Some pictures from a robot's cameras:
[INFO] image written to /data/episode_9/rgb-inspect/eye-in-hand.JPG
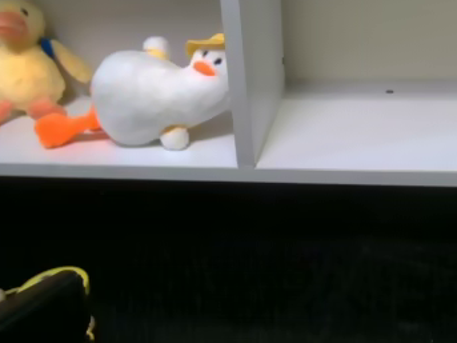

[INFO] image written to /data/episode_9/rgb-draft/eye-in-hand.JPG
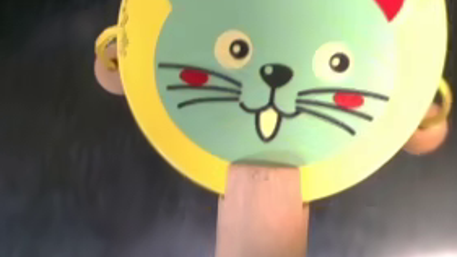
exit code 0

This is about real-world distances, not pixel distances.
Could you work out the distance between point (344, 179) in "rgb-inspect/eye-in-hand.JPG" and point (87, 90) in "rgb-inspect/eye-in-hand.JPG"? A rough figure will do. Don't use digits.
thirty-one centimetres
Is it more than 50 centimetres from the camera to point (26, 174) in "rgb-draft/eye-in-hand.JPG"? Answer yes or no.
no
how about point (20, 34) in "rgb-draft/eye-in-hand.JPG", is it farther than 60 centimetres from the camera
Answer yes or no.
no
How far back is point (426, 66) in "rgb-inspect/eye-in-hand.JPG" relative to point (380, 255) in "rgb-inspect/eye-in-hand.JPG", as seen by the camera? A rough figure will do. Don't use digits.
nine centimetres
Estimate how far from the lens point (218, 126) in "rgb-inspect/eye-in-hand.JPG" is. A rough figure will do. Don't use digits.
thirty-nine centimetres
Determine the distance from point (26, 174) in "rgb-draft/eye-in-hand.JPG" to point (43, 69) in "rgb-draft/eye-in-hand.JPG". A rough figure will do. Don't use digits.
five centimetres
